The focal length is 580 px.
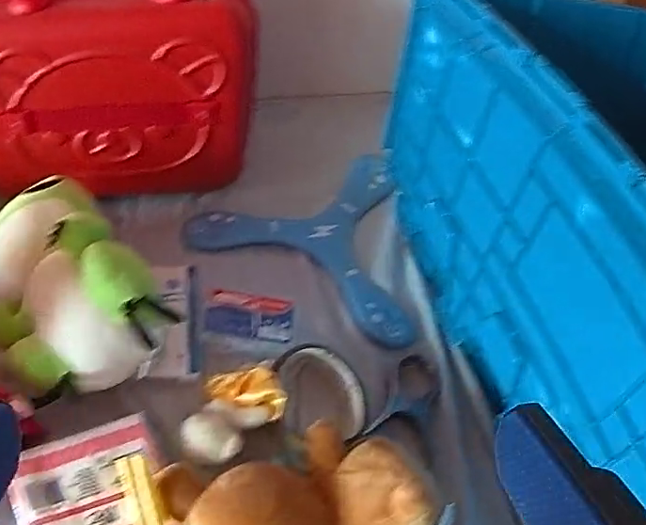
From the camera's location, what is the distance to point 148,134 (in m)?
0.547

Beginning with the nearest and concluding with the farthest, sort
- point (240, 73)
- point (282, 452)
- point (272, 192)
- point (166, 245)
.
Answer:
point (282, 452) → point (240, 73) → point (166, 245) → point (272, 192)

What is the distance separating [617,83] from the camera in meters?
0.594

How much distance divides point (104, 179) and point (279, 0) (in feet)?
1.065

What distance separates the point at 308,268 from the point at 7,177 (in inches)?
13.18

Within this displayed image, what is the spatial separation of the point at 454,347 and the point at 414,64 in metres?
0.271

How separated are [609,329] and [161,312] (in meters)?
0.306

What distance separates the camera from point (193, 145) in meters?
0.572

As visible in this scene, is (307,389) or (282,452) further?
(307,389)

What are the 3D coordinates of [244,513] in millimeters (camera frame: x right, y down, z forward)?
(-45, 157, 335)

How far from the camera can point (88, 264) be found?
406 millimetres

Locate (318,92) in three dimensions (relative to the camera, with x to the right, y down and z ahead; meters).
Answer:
(-0.004, -0.246, 0.818)

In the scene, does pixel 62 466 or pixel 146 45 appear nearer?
pixel 62 466

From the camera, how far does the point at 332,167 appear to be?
713 millimetres

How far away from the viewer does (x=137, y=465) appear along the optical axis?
34.4 cm

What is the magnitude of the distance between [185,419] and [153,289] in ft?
0.391

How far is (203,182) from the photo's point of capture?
61.8 cm

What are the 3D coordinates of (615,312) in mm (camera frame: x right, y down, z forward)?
(167, 29, 299)

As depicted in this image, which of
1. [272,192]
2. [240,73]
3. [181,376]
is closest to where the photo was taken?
[181,376]

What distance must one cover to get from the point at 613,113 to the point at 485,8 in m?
0.334

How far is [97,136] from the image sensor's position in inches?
20.96

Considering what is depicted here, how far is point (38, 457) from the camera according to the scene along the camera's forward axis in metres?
0.377

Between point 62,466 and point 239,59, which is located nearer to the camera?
point 62,466
